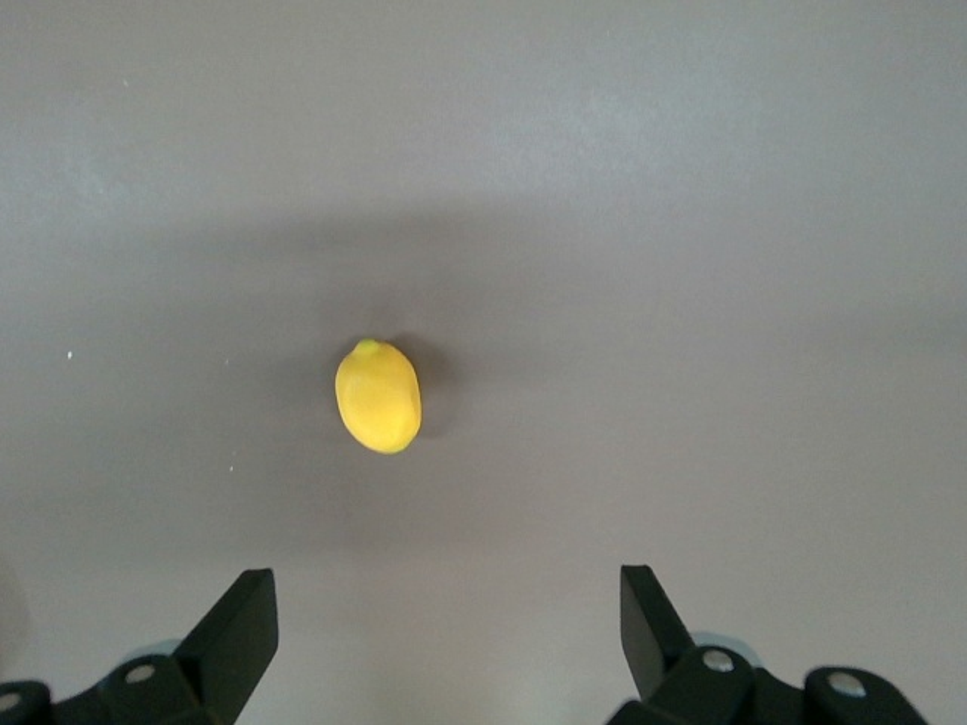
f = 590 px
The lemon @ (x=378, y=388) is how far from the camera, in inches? 16.9 in
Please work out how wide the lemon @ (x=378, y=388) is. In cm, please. 6.2 cm
